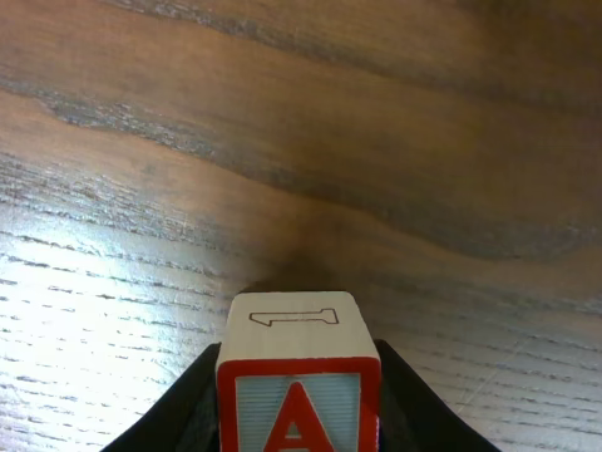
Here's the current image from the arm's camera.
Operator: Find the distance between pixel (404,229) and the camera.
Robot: 0.099 metres
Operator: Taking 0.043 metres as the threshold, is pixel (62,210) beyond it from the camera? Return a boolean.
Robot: true
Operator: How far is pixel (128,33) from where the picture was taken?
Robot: 0.083 metres
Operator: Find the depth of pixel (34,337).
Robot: 0.097 metres
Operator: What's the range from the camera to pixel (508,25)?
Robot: 0.090 metres
